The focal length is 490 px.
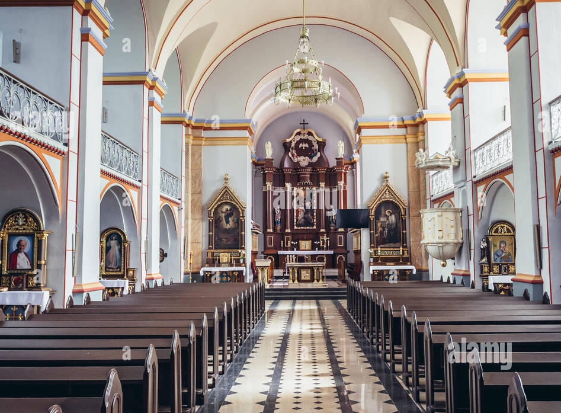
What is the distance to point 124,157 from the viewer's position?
11.2 meters

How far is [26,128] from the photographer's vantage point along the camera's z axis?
268 inches

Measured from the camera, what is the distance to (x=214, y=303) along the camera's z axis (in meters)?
7.24

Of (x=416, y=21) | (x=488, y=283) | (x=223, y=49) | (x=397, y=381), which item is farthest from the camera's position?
(x=223, y=49)

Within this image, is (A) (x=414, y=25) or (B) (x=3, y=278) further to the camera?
(A) (x=414, y=25)

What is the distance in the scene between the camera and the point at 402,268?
15946 millimetres

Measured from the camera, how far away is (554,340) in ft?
11.5

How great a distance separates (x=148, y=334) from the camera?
412 cm

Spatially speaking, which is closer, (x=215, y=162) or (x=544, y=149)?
(x=544, y=149)

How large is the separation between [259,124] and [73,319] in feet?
63.1

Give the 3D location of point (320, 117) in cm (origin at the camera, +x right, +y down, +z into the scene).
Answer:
(209, -455, 2532)

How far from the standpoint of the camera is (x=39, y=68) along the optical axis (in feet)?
26.8

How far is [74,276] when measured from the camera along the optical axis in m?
7.98

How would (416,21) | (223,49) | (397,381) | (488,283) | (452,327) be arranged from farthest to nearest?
(223,49) → (416,21) → (488,283) → (397,381) → (452,327)

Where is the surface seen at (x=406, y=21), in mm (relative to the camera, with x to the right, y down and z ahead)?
(3625, -5325, 14177)

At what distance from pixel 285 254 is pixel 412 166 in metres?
7.56

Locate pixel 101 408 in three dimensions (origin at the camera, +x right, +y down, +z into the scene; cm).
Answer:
(-83, 93, 227)

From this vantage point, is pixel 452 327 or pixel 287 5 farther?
pixel 287 5

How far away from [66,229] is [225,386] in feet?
12.9

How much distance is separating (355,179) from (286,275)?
6040mm

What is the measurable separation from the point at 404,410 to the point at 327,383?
46.3 inches

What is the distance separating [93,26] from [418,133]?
11.3 metres

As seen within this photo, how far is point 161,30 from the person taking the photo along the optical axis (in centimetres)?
1184
